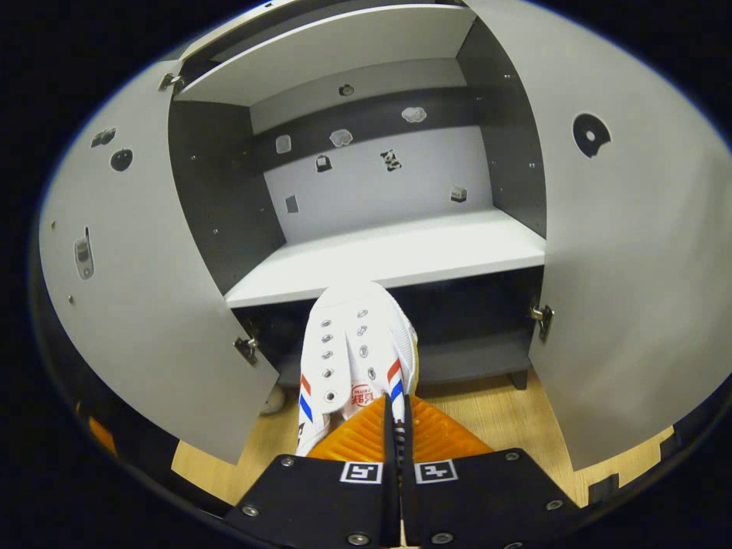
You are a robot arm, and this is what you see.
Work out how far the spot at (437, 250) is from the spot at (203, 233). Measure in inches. about 15.5 in
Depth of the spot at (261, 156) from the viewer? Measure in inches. about 21.0 in
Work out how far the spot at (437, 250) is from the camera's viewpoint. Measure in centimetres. about 34.4 cm
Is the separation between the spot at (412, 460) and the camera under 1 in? no
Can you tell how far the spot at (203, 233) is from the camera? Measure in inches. about 14.2 in
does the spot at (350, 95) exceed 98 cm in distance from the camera no
